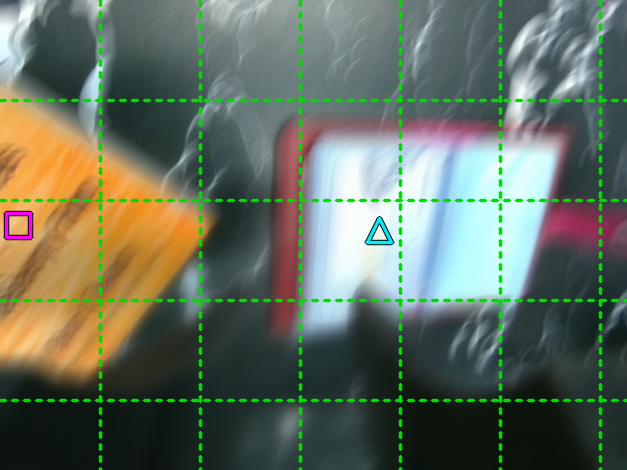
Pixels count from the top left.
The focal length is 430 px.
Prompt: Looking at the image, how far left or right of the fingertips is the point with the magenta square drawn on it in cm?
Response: left by 9.9 cm

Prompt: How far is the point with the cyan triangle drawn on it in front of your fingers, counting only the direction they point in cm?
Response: 5.0 cm

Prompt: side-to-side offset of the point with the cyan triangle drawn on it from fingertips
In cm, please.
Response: right by 3.6 cm

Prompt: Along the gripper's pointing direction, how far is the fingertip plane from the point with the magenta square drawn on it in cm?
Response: 1.5 cm

